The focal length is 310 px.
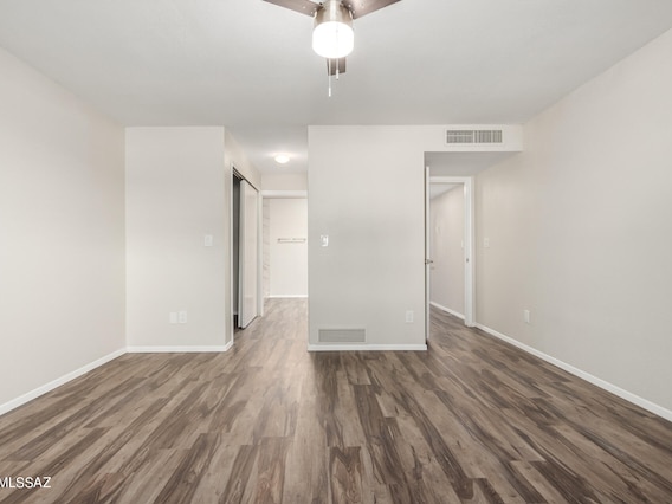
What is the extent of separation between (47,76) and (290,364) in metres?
3.06

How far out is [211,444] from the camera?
66.2 inches

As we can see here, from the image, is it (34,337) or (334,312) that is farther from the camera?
(334,312)

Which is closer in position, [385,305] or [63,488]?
[63,488]

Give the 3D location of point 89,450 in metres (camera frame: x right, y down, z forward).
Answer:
(-1.30, 1.04, 1.62)

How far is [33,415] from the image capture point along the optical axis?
1975 mm

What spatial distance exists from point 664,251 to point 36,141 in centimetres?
437

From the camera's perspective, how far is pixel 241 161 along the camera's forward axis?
411 centimetres

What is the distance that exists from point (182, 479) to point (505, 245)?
374 cm

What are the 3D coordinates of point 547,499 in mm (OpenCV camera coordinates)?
(873, 1026, 1319)

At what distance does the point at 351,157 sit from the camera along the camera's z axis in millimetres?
3421

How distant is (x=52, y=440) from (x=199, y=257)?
6.28ft

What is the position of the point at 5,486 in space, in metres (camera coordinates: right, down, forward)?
(-1.46, 1.04, 1.35)

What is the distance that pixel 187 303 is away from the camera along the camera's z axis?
10.9 feet

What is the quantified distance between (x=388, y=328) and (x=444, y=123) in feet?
7.54

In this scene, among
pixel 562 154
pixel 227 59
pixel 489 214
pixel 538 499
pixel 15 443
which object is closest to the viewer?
pixel 538 499

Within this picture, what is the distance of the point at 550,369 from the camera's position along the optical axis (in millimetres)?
2831

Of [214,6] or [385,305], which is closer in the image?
[214,6]

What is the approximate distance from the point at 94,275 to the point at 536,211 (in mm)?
4314

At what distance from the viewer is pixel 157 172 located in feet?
10.9

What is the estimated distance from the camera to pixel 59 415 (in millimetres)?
1976

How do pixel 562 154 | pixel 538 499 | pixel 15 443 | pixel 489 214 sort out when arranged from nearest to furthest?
pixel 538 499 → pixel 15 443 → pixel 562 154 → pixel 489 214

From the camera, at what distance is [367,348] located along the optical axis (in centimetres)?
340
